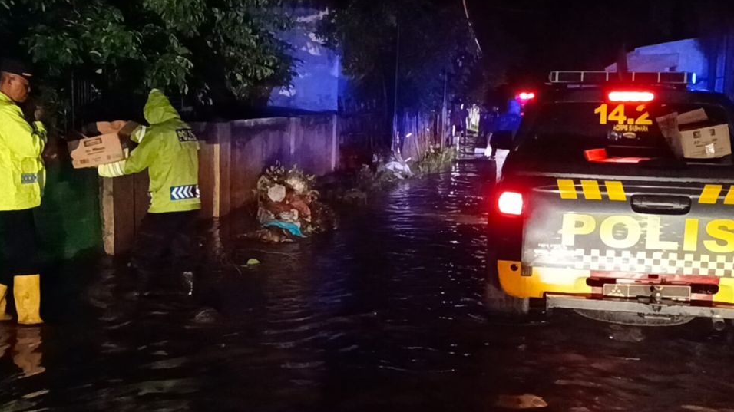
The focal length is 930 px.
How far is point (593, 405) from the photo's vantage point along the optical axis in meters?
5.54

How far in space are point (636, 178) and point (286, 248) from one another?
5471 millimetres

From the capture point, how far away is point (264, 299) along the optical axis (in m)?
8.01

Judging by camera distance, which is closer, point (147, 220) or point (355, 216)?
point (147, 220)

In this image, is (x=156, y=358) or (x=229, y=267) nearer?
(x=156, y=358)

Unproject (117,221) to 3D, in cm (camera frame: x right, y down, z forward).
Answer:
(-257, 16, 945)

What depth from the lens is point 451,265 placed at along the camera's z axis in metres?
9.83

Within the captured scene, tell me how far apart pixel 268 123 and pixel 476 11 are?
31.0 meters

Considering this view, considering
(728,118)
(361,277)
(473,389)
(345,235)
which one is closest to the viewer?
(473,389)

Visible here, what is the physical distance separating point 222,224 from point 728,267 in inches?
269

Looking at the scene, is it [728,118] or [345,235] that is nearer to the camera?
[728,118]

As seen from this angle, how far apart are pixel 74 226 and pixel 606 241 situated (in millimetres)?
5240

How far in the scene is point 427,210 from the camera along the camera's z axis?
47.4 ft

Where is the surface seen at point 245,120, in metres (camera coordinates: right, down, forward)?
(-1.69, -1.19, 12.80)

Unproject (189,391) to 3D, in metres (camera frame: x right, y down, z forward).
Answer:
(-1.08, 1.13, 5.59)

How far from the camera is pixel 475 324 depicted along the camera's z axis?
740 centimetres

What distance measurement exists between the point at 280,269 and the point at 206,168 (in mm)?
2541

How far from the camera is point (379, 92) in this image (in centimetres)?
2197

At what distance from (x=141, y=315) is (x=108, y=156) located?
132 cm

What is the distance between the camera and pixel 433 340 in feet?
22.7

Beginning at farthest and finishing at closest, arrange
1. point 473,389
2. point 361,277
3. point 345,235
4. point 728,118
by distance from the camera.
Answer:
point 345,235 → point 361,277 → point 728,118 → point 473,389

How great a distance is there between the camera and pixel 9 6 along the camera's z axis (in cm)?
844

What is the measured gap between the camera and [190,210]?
801 centimetres
